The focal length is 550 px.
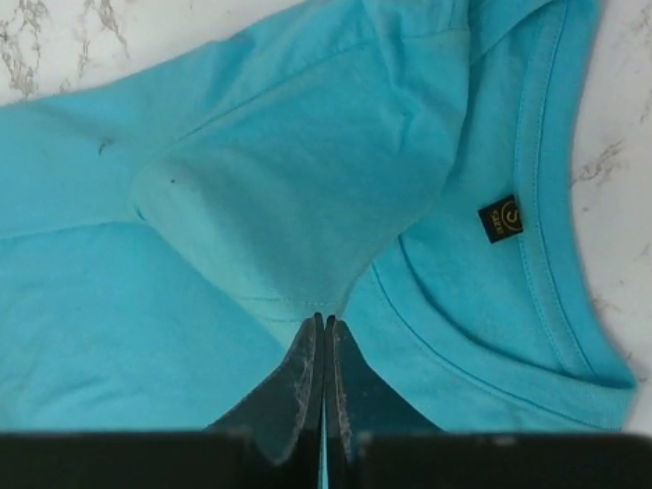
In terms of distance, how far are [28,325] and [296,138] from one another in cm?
28.7

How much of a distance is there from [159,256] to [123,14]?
155mm

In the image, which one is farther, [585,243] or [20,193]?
[20,193]

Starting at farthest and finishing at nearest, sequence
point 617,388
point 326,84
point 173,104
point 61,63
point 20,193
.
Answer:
point 20,193, point 61,63, point 173,104, point 326,84, point 617,388

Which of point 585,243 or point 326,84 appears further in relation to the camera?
point 326,84

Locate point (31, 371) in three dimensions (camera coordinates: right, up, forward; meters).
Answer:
(-0.232, -0.100, 0.425)

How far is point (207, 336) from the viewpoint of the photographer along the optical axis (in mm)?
332

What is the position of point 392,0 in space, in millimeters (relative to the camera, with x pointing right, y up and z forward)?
(29, 106, 237)

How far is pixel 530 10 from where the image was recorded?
0.713ft

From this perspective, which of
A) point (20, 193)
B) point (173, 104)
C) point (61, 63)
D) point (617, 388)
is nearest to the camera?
point (617, 388)

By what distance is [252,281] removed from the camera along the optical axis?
24.0 centimetres

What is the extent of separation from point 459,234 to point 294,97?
0.11 meters

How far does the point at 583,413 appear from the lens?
0.752 feet

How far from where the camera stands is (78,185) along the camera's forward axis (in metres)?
0.37

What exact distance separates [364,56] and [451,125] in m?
0.06

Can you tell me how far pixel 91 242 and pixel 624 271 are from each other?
1.069 ft

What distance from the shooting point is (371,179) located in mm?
257

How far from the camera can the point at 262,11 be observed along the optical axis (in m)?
0.30

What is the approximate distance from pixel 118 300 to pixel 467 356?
0.24m

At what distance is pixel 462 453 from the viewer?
0.03m

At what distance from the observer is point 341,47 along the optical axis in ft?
0.88

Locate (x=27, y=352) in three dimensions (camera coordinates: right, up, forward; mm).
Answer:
(-235, -85, 425)

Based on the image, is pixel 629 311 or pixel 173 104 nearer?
pixel 629 311
